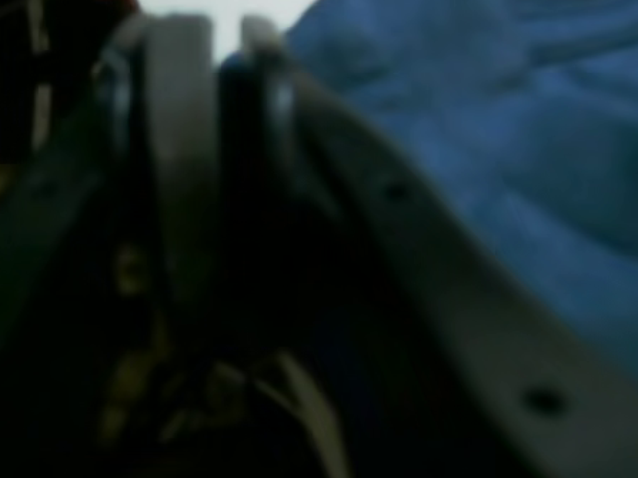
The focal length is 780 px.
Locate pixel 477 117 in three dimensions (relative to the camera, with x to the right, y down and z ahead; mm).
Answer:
(35, -28, 181)

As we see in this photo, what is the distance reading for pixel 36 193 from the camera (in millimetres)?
81

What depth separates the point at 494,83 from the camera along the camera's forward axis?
0.18 meters

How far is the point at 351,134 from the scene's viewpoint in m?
0.09

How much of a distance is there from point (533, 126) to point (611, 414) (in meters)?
0.13

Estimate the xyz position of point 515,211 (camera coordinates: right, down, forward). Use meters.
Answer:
(0.042, -0.007, 0.179)

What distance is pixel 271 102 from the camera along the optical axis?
0.10 m

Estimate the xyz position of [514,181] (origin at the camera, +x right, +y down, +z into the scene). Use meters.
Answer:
(0.043, -0.013, 0.180)

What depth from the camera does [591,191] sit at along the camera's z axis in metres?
0.18

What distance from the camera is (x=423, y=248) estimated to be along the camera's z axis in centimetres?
7.5

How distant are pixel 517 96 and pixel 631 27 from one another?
0.03m

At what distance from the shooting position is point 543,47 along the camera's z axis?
7.20 inches

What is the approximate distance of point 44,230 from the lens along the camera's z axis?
0.08 m

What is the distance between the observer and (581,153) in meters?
0.18
